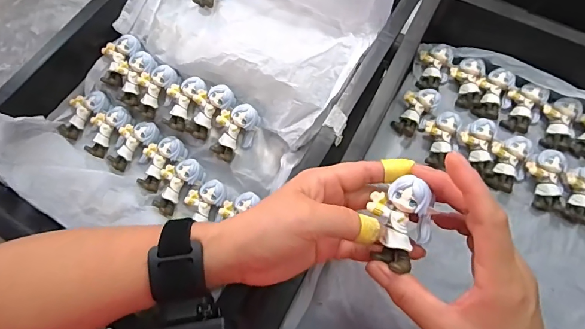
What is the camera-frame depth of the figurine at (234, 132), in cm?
40.0
